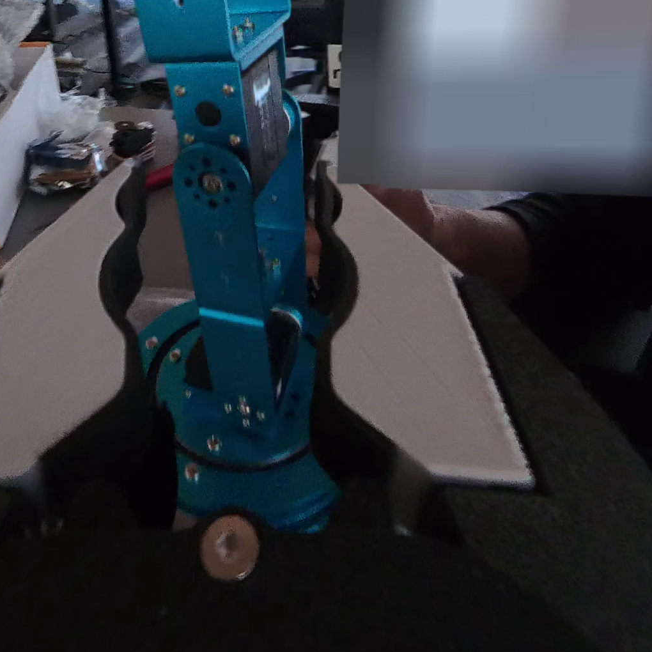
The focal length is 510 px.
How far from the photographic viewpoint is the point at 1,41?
0.465m

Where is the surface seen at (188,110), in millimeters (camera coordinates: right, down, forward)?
(-40, -62, 134)

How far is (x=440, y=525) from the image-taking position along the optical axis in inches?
2.87

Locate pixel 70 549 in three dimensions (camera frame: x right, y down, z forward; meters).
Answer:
(-0.026, 0.022, 0.054)

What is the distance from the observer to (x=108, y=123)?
0.555 meters

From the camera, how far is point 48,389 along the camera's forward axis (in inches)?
2.73

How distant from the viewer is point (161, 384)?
0.238m

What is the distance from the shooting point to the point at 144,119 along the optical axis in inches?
23.44

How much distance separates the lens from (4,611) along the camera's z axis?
0.049m

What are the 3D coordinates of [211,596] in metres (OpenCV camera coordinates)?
(-0.012, 0.024, 0.054)

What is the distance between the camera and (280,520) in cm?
21.6

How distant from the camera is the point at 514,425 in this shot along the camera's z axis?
0.254 feet
